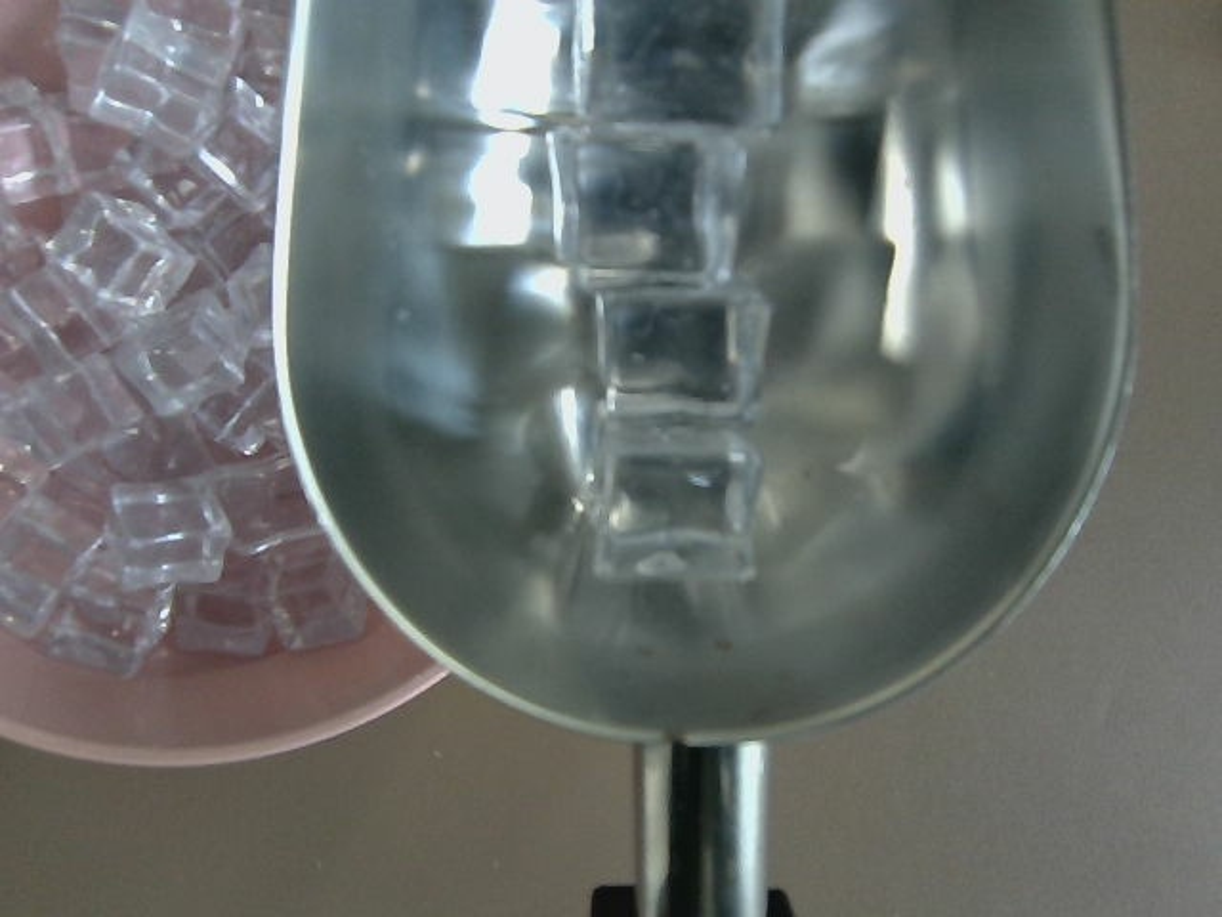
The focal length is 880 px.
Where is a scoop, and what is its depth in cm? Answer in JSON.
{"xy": [917, 480], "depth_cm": 11.7}
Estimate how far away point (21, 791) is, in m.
0.27
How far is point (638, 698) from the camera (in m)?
0.10
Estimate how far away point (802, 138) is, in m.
0.12
